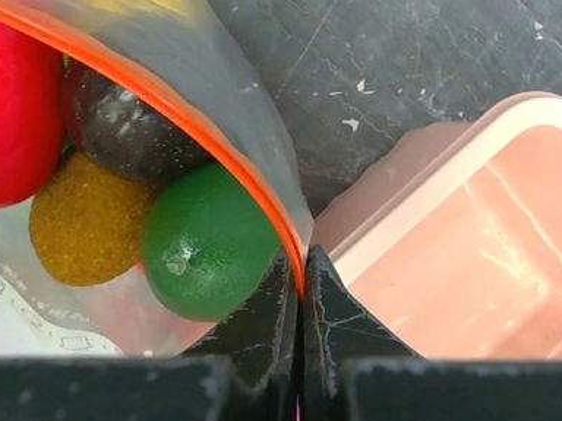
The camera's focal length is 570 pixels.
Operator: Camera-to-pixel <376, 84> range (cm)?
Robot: Somewhere near 36.4 centimetres.
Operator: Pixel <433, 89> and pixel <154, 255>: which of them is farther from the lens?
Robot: Pixel <433, 89> is the farther one.
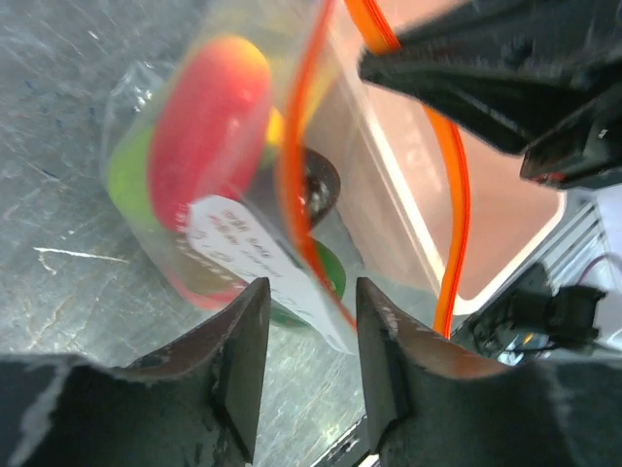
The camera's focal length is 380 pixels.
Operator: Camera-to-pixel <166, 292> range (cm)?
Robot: Somewhere near 34.8 centimetres.
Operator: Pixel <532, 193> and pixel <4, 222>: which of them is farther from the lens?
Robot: Pixel <532, 193> is the farther one.
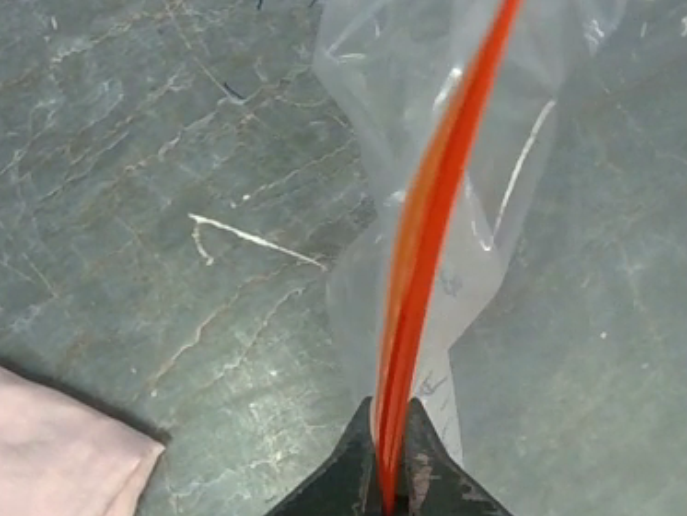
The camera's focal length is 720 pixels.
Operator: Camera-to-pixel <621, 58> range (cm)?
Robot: Somewhere near 34.0 centimetres.
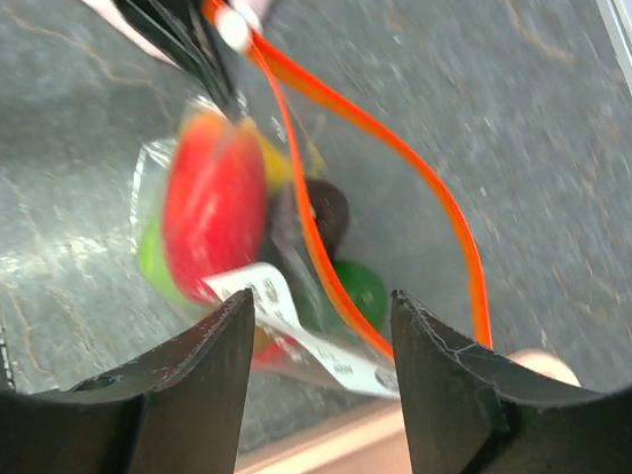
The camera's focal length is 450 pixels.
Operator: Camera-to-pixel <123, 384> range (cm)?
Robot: Somewhere near 7.4 centimetres.
